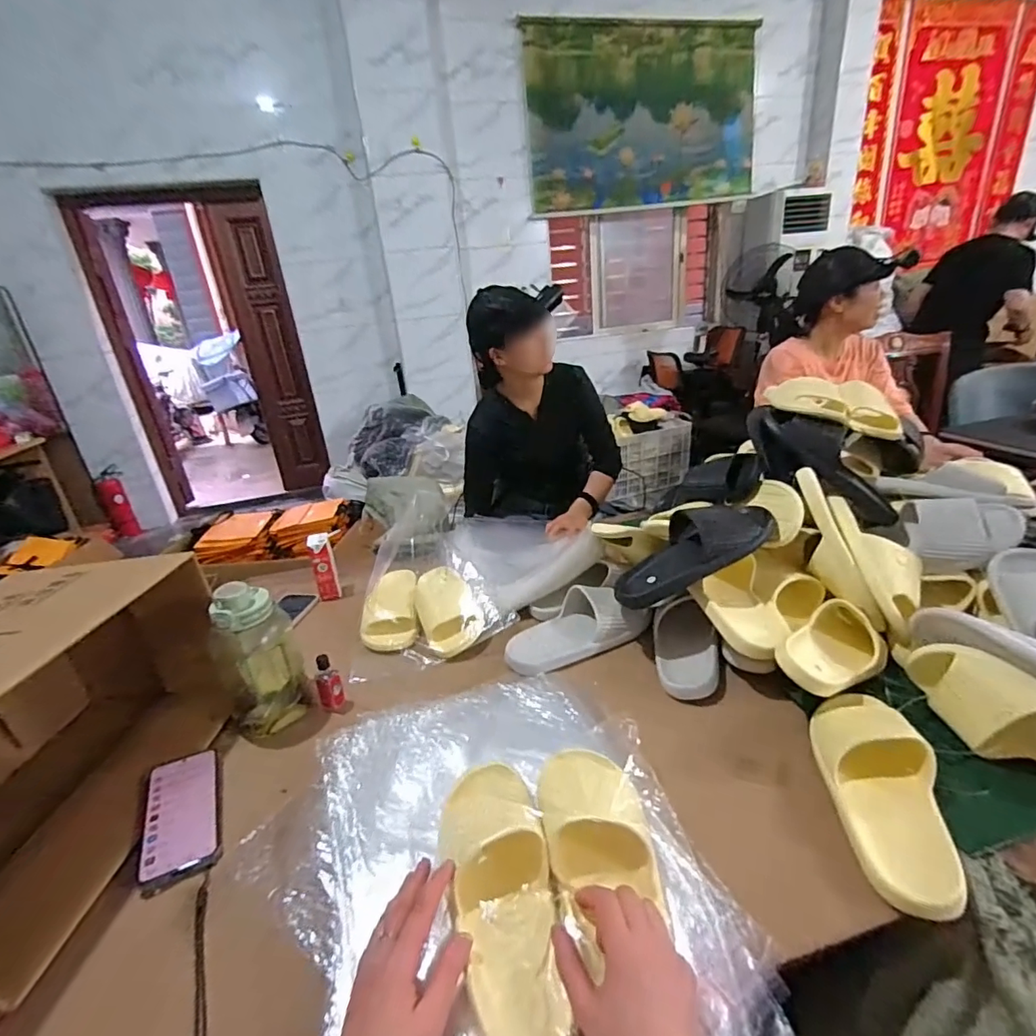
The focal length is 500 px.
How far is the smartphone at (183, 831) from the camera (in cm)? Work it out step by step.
Opposite edges: (213, 750), (143, 895)
Actual span across the view ≈ 19.6 cm
Span in pixels = √((213 - 143)² + (895 - 750)²) = 161 px
Distance = focal length · actual span / span in pixels = 500 · 19.6 / 161 = 60.9 cm
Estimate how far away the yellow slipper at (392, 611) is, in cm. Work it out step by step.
Opposite edges: (389, 571), (389, 653)
Actual span across the view ≈ 15.6 cm
Span in pixels = 653 - 571 = 82 px
Distance = focal length · actual span / span in pixels = 500 · 15.6 / 82 = 95.1 cm
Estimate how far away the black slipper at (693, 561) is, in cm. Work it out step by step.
Opposite edges: (615, 598), (768, 511)
Actual span across the view ≈ 28.1 cm
Span in pixels = √((768 - 615)² + (598 - 511)²) = 176 px
Distance = focal length · actual span / span in pixels = 500 · 28.1 / 176 = 79.8 cm
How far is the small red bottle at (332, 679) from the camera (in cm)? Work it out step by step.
Opposite edges: (321, 654), (336, 712)
Actual span across the view ≈ 9.0 cm
Span in pixels = √((336 - 321)² + (712 - 654)²) = 60 px
Distance = focal length · actual span / span in pixels = 500 · 9.0 / 60 = 75.0 cm
